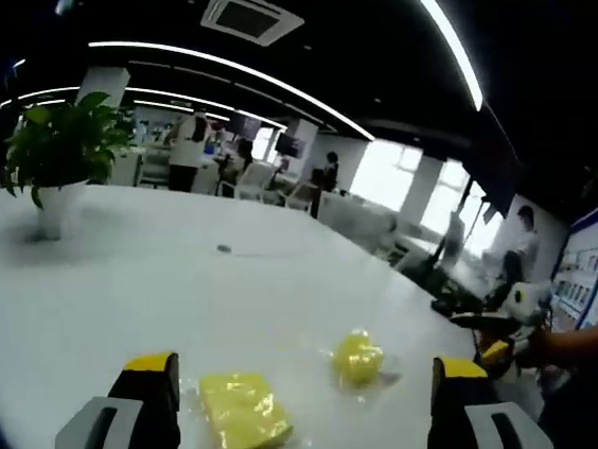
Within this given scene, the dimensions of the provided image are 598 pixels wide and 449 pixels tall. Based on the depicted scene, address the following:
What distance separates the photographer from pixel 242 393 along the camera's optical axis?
0.167m

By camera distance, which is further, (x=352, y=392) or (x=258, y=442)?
(x=352, y=392)

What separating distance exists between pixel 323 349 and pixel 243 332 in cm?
13.3

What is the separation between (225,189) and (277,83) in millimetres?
2346

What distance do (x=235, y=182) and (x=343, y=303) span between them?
2510 millimetres

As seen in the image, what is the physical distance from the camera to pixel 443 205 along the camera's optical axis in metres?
4.160

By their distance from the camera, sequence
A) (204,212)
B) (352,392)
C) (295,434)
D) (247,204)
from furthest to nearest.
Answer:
1. (247,204)
2. (204,212)
3. (352,392)
4. (295,434)

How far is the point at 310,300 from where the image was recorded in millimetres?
457

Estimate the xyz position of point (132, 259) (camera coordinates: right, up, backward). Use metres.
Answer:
(-0.338, -0.058, -0.358)

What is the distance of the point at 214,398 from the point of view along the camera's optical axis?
0.150 metres

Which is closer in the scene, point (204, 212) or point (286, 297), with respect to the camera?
point (286, 297)

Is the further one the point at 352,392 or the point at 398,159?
the point at 398,159

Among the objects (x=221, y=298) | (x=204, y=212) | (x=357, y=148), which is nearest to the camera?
(x=221, y=298)

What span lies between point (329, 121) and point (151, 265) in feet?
21.090

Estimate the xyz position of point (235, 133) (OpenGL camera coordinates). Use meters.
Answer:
(-0.946, 1.394, -3.109)

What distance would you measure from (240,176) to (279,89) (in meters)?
3.201

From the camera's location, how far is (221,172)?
3.224 metres

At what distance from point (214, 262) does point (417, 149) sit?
560.1 cm

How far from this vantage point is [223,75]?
403.6cm

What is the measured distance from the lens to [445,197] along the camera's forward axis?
13.575 feet

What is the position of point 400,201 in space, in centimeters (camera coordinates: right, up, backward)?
(238.6, 60.2, -494.6)

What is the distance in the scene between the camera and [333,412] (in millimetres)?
205

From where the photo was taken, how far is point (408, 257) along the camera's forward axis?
81.02 inches
